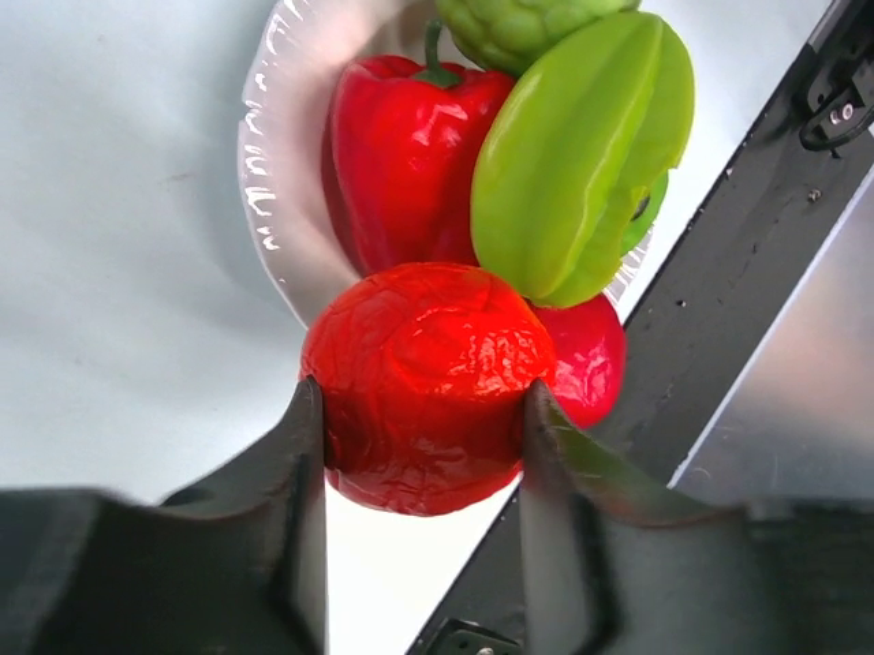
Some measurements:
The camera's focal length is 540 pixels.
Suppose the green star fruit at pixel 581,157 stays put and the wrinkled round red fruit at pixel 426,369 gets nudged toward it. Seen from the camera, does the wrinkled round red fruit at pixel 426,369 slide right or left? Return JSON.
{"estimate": "right"}

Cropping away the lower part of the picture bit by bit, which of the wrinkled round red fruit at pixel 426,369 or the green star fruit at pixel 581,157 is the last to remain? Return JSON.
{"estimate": "the green star fruit"}

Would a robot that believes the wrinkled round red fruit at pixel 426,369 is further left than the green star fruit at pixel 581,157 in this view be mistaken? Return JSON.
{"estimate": "no"}

